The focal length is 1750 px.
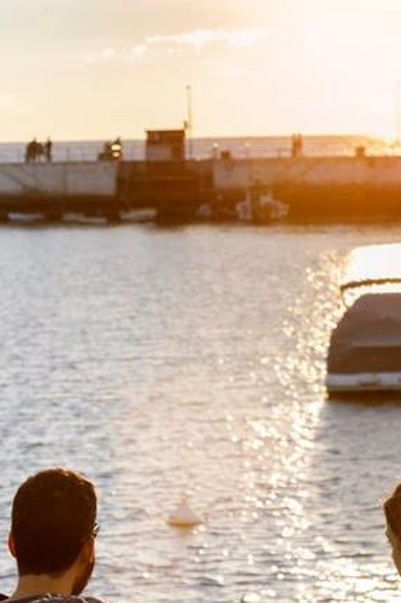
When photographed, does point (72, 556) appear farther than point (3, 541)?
No

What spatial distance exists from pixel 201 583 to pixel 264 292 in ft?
174

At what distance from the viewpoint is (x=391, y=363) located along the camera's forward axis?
148ft

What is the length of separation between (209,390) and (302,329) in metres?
15.9

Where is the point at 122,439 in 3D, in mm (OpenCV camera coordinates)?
(-1721, 3038, 38695)

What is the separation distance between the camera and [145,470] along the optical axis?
1360 inches

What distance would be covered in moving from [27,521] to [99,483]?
27960 mm

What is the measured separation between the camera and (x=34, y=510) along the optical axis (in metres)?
5.41

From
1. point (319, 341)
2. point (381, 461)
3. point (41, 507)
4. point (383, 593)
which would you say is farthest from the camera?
point (319, 341)

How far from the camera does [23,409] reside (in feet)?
146

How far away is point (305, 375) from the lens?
5047 cm

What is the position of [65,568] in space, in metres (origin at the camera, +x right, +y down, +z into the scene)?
(-0.43, 0.85, 5.57)

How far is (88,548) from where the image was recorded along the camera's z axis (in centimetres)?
561

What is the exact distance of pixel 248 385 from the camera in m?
48.3

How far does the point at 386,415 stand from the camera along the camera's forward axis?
42.3 meters

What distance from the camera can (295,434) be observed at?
3924cm

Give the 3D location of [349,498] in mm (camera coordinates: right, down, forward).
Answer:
(2699, 3575, 31674)

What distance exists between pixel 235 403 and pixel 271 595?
20115mm

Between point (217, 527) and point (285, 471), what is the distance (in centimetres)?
570

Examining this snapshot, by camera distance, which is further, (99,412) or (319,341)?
(319,341)

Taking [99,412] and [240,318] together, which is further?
[240,318]

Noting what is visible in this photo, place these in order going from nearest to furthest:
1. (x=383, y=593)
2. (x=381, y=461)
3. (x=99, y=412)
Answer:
(x=383, y=593)
(x=381, y=461)
(x=99, y=412)

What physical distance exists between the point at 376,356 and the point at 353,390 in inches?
42.4
